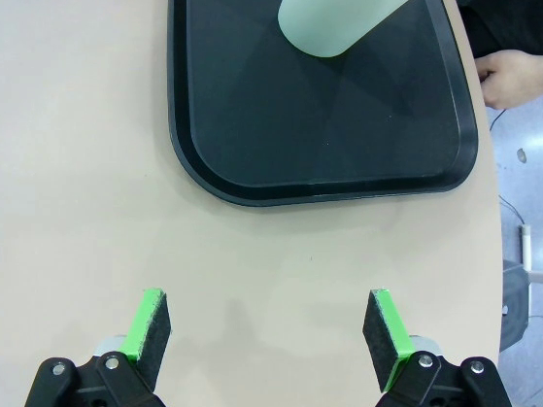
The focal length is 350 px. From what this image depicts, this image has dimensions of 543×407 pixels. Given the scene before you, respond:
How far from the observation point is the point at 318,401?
0.254 m

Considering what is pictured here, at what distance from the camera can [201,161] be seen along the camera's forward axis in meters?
0.242

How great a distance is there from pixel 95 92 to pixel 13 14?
5.03 inches

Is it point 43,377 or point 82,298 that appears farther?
point 82,298

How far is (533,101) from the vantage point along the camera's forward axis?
1541 millimetres

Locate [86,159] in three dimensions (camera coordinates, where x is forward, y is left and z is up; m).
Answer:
(0.226, 0.131, 0.032)

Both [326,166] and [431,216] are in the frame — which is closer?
[326,166]

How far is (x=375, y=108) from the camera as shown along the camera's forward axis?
0.279 m

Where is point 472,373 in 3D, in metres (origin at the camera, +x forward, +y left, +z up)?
(0.079, -0.057, -0.047)

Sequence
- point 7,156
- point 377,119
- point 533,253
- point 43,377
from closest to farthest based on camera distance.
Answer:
point 43,377 → point 7,156 → point 377,119 → point 533,253

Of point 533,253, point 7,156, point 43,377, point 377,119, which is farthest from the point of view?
point 533,253

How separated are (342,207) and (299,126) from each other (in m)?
0.070

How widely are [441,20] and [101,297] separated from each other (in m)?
0.402

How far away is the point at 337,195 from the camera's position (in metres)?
0.256

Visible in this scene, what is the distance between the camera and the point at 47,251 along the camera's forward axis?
0.703 feet

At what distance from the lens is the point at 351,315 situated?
10.45 inches

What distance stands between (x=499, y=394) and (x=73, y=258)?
0.251 m

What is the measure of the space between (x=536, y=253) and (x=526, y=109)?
0.772 m

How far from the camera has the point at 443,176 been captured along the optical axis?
0.954 ft

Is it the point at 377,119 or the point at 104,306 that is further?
the point at 377,119

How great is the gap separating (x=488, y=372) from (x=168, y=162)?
0.224m

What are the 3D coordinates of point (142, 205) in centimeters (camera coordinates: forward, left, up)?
(23.4, 9.0, -0.1)

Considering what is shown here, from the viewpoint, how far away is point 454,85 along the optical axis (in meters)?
0.302
